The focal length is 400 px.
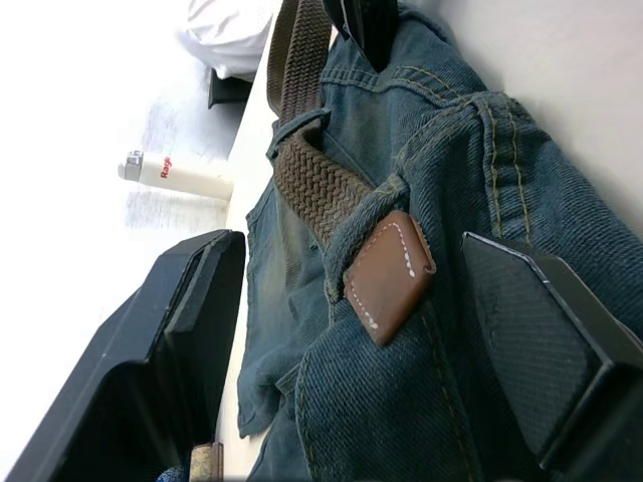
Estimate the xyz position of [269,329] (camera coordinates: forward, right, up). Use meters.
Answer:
(0.354, -0.045, -0.082)

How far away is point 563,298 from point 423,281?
0.032m

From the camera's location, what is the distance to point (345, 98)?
0.228 m

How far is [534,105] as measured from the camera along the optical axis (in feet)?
0.366

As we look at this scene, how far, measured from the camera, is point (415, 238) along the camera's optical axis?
0.096 metres

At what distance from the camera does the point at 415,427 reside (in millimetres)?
87

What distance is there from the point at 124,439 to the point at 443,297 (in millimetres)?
69

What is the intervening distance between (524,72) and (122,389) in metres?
0.132

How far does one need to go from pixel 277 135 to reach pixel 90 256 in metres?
0.599

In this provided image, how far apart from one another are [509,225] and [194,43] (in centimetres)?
89.1

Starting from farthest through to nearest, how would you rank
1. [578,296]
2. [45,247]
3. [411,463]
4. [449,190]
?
1. [45,247]
2. [449,190]
3. [411,463]
4. [578,296]

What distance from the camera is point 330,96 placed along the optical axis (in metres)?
0.240

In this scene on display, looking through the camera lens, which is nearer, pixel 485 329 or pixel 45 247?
pixel 485 329

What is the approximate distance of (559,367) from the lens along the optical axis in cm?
5.9

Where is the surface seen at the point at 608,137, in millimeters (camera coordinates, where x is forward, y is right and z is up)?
(92, 69, 24)

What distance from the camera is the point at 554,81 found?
10.9 centimetres

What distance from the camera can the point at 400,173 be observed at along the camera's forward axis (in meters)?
0.109

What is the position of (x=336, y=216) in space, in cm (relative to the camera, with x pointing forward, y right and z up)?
(13.8, 0.6, 0.8)

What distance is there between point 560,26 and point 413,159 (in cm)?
5.9

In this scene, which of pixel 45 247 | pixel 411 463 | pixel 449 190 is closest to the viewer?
pixel 411 463

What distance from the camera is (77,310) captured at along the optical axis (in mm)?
636

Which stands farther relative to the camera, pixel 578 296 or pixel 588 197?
pixel 588 197

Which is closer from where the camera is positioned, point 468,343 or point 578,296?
point 578,296
